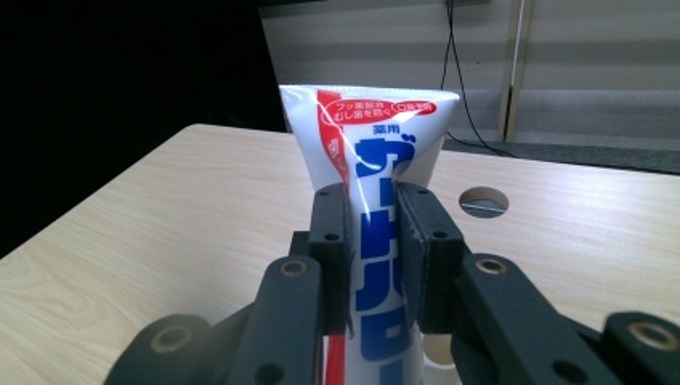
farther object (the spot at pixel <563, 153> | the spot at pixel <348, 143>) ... The spot at pixel <563, 153>.
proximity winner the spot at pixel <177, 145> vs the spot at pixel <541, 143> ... The spot at pixel <177, 145>.
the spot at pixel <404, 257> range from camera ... 9 cm.
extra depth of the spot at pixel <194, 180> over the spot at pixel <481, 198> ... 12 cm.
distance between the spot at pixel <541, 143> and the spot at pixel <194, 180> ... 149 cm.
